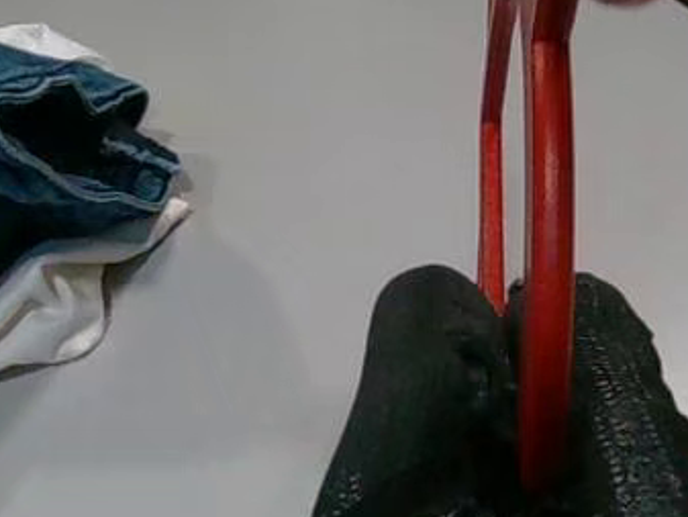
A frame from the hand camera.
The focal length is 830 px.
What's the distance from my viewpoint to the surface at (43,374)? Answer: Close to 11.3 inches.
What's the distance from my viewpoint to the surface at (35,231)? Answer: Close to 12.2 inches.
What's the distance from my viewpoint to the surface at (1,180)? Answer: Close to 10.6 inches.
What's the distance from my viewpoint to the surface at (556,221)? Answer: Close to 2.5 inches.
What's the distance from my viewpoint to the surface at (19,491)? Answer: Close to 9.7 inches.
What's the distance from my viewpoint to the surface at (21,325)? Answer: Close to 11.6 inches.
